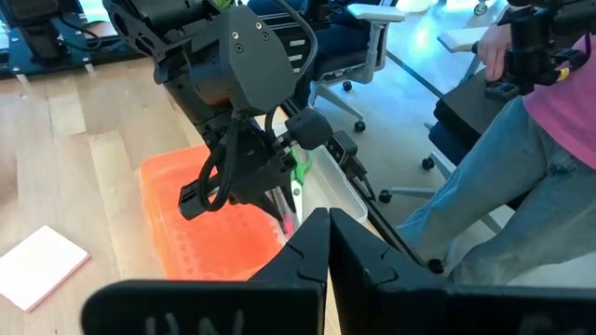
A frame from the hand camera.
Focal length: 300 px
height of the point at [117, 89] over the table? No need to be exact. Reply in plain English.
It's 0.00 meters up.
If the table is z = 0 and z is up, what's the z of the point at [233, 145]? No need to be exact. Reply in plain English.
It's 0.18 meters up.
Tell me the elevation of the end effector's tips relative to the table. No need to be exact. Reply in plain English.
I'd estimate 0.29 meters.
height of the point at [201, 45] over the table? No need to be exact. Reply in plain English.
Its height is 0.26 meters.
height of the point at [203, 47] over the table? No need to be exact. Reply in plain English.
It's 0.26 meters up.
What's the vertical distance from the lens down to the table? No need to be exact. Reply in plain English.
The camera is at 0.39 meters.
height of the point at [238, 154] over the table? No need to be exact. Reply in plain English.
It's 0.18 meters up.
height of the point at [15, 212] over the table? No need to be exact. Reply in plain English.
Its height is 0.00 meters.
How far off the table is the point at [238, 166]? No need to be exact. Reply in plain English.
It's 0.18 meters up.
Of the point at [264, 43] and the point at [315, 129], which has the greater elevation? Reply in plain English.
It's the point at [264, 43].
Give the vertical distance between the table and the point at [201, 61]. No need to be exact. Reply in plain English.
Its height is 0.25 meters.
